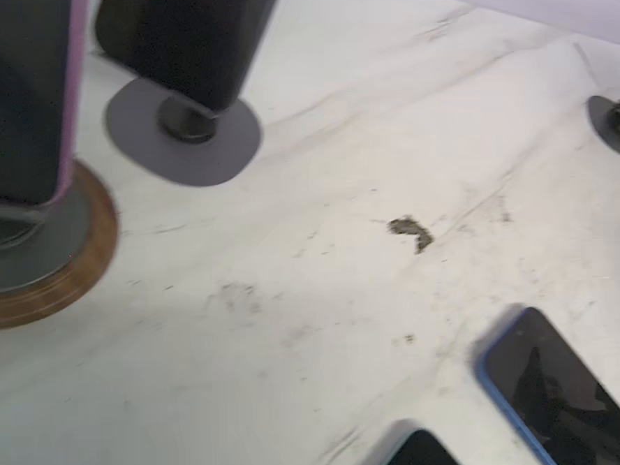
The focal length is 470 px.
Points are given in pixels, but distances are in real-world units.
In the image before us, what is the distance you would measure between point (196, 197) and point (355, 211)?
0.095 metres

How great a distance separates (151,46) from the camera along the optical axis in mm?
244

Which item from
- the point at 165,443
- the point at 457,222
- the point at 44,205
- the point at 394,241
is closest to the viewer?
the point at 44,205

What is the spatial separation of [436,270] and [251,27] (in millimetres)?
169

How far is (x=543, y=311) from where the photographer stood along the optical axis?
304 mm

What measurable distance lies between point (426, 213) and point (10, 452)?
0.809 feet

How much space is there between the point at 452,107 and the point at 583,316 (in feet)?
0.633

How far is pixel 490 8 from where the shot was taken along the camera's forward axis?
0.541 m

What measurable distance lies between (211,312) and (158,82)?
107 millimetres

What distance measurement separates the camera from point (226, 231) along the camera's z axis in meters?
0.279

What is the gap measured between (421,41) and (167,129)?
25.1 cm

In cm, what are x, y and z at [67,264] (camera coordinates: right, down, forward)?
(-10.6, 1.4, 24.0)

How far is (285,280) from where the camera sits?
270 mm

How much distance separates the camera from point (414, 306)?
0.281 m

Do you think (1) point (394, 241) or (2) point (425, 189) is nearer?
(1) point (394, 241)

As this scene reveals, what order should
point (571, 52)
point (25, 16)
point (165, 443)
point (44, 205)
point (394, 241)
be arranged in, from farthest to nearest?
point (571, 52)
point (394, 241)
point (165, 443)
point (44, 205)
point (25, 16)

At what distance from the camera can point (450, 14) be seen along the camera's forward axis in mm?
474

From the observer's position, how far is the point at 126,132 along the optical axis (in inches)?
11.65

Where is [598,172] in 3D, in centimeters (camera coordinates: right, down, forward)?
(27.4, -5.4, 40.7)

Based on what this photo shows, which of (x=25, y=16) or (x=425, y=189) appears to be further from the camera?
(x=425, y=189)

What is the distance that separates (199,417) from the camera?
8.85 inches

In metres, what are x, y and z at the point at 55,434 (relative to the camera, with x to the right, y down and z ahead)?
(-0.099, 0.077, 0.211)
